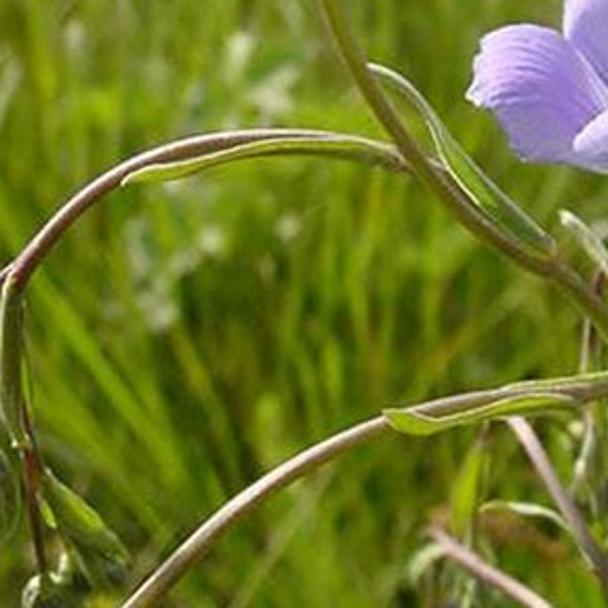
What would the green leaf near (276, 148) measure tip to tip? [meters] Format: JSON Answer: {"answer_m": 0.017}
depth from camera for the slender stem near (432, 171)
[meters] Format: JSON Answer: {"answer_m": 0.196}
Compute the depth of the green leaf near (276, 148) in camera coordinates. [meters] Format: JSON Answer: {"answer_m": 0.197}
